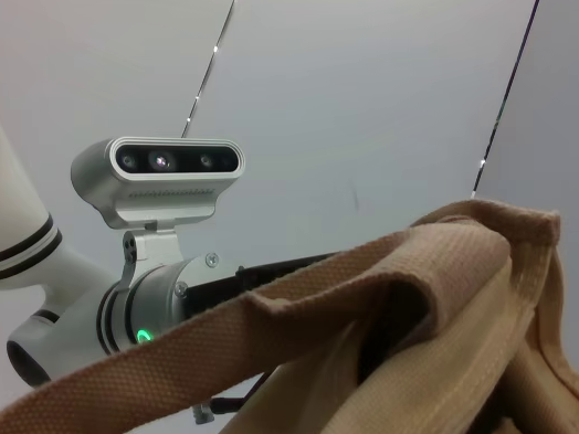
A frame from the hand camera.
**When you look at this picture and think about how far things are from the camera, which would you say is nearer, point <476, 110> or point <135, 233>?**
Point <135, 233>

**distance camera point <471, 131>
I need it in millimeters.**
912 mm

**Work out whether point <23, 275> or point <190, 134> is the more distant one.**
Point <190, 134>

**How far does the camera sit from point <178, 30> (millimeters)?**
777 mm

**Give the depth of point <72, 302> relative to the camera. I need it in millimeters.**
403 mm

